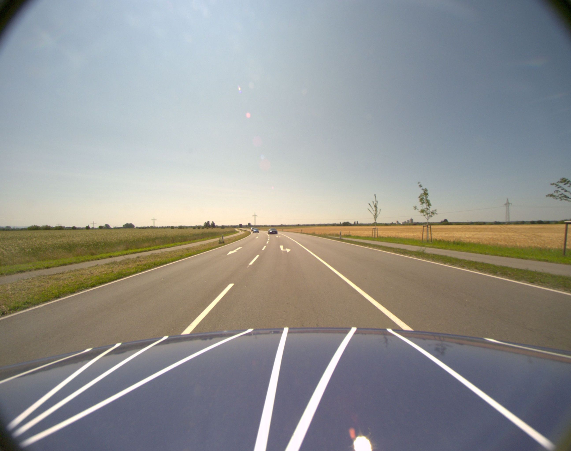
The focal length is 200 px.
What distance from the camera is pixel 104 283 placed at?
21.8 ft

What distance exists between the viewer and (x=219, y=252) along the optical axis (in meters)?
15.1

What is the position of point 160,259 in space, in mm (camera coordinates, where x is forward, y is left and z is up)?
(11991, 7533, -1895)

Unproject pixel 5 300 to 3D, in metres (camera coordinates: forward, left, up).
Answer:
(5.38, 7.55, -1.96)

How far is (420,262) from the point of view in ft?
29.1

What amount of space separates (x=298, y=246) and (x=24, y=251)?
58.2 ft

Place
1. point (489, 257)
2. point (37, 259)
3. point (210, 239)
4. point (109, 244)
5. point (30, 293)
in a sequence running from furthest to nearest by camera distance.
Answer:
point (210, 239) → point (109, 244) → point (37, 259) → point (489, 257) → point (30, 293)

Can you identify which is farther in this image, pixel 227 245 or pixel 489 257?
pixel 227 245

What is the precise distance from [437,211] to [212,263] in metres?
20.7

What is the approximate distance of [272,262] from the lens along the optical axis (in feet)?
31.9

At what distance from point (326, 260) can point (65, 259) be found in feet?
54.2

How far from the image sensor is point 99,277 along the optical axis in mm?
7667

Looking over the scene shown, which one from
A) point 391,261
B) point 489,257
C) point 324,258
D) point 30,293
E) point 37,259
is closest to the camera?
point 30,293

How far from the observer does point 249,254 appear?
13133 mm

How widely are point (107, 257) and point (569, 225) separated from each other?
86.8 ft

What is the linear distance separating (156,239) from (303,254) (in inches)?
733

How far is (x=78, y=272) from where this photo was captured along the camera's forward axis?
9058mm

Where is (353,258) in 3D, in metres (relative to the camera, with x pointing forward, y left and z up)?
(10.22, -3.38, -1.56)

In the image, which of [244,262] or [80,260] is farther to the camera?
[80,260]

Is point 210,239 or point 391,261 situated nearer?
point 391,261

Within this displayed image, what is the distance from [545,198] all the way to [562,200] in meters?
0.58

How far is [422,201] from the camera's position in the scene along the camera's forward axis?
1961 centimetres

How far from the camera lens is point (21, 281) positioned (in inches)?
320
